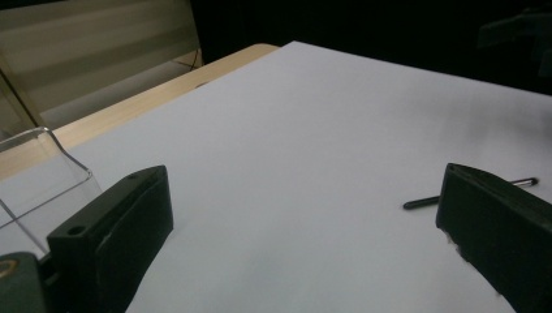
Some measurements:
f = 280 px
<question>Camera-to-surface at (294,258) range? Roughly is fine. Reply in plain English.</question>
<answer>Estimated at 9 inches.</answer>
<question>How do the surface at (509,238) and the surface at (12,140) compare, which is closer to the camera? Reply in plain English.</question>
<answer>Going with the surface at (509,238).</answer>
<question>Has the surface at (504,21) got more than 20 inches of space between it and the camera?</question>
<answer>no</answer>
